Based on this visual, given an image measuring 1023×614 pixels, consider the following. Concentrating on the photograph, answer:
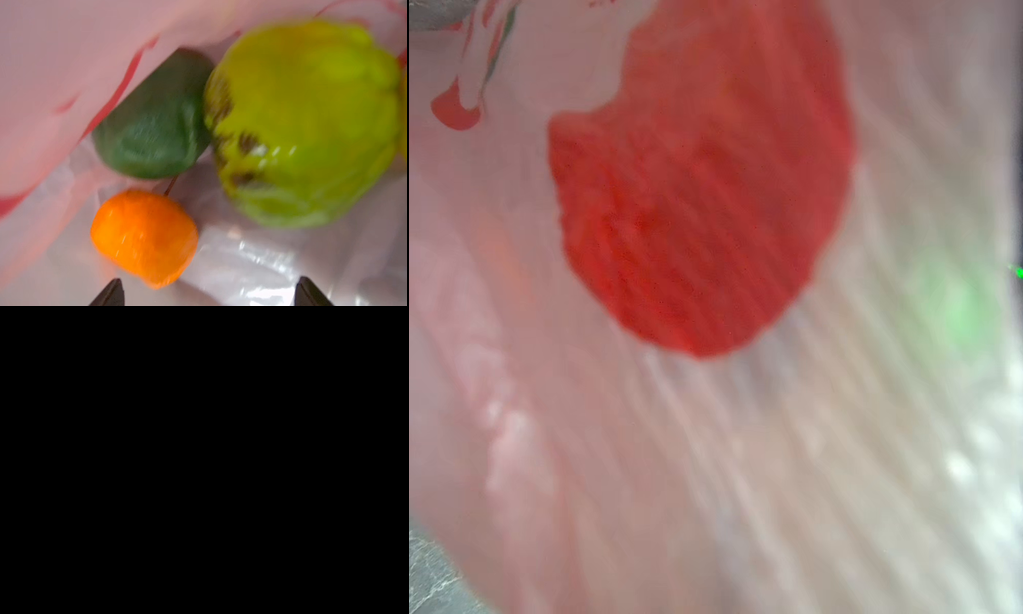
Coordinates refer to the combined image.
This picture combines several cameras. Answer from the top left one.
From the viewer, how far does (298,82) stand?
0.244ft

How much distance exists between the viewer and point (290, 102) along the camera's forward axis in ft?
0.24

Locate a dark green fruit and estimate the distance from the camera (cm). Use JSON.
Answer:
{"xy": [156, 123], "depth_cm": 12.2}

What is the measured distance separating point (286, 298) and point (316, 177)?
9.3 centimetres

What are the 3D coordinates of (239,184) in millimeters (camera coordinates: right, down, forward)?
(12, 10, 85)

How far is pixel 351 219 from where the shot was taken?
12.4 cm

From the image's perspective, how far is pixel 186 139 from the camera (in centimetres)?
12.4

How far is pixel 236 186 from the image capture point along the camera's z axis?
0.283ft

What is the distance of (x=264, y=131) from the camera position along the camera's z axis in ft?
0.25

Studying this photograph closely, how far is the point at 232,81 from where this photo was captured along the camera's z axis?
0.275 feet

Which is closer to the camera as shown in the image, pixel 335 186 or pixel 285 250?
pixel 335 186

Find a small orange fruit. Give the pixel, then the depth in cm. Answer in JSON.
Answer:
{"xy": [144, 236], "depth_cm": 12.7}

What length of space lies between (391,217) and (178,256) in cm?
10.6

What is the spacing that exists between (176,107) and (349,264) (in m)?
0.11

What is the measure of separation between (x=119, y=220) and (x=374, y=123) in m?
0.12

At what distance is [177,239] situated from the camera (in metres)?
0.13

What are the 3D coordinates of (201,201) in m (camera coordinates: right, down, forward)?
(-0.001, 0.031, 0.166)

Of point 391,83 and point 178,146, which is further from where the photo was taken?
point 178,146

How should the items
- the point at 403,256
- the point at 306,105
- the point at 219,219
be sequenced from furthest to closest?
the point at 219,219 > the point at 403,256 > the point at 306,105
